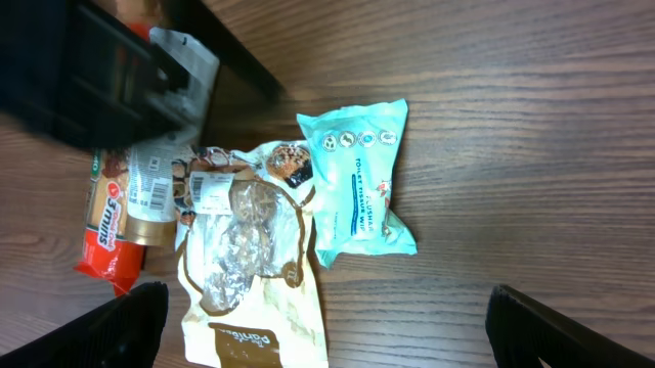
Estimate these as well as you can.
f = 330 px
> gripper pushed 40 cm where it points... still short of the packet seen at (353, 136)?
No.
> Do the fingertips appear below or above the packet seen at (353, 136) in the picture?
Below.
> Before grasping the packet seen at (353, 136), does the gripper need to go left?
No.
